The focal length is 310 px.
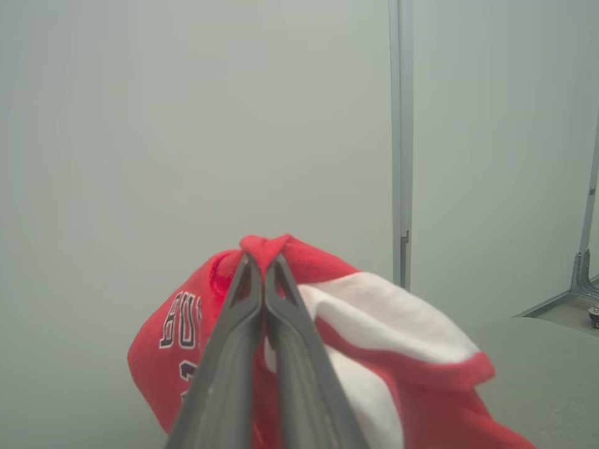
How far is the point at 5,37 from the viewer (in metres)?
0.341

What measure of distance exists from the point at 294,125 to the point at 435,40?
0.417 meters

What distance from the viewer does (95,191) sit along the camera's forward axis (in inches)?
17.14

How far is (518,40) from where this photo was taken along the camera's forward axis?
0.870 m

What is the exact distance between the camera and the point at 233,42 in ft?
1.643

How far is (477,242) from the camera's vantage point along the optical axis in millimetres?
974

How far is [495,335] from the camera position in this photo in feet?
2.032

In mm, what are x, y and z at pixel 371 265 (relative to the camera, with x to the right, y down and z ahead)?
(174, 101, 789)

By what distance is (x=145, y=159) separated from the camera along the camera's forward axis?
46.6cm

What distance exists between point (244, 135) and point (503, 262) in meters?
0.965

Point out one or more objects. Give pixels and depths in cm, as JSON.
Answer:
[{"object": "pale wall", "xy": [117, 125], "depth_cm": 43.4}, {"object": "metal post", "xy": [399, 144], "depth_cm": 74.3}]

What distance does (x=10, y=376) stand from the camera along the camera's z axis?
42.2cm

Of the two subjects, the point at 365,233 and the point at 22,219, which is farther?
the point at 365,233

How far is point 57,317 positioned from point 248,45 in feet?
1.785

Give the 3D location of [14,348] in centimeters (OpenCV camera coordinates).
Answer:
(-43.1, 19.0, 41.6)

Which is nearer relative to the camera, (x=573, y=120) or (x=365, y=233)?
(x=365, y=233)

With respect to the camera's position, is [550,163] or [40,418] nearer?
[40,418]

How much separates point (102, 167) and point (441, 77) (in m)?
0.759
